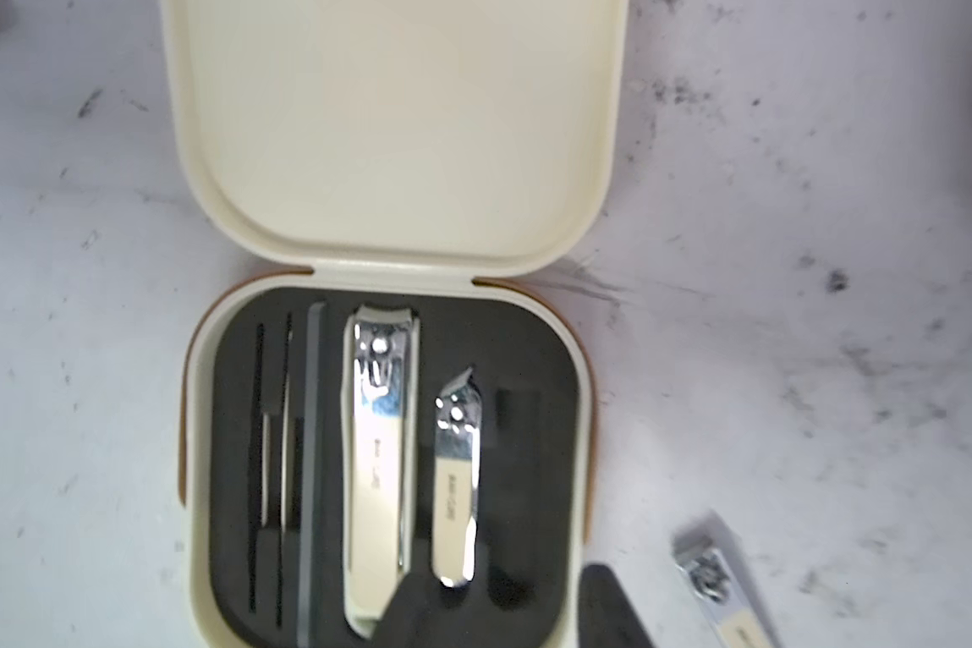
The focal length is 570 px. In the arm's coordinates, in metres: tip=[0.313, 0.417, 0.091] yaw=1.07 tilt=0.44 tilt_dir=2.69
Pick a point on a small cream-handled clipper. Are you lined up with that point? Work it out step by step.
Small cream-handled clipper: at (458, 405)
Spot straight below the gripper: (511, 472)
Error right in the picture: about -0.014 m
Error up in the picture: about 0.017 m
Picture right, in the arm's axes = (cos(yaw), sin(yaw)) = (cos(1.07), sin(1.07)) = (0.480, 0.877)
Picture up, in the arm's axes = (-sin(yaw), cos(yaw)) = (-0.877, 0.480)
Move = error right * picture right + error up * picture up = -0.014 * (0.480, 0.877) + 0.017 * (-0.877, 0.480) = (-0.022, -0.004) m
New position = tip + move = (0.313, 0.417) + (-0.022, -0.004) = (0.291, 0.413) m
Length of the move = sqrt((-0.022)^2 + (-0.004)^2) = 0.022 m
Lined up (within 0.02 m)? 0.022 >= 0.02, so no
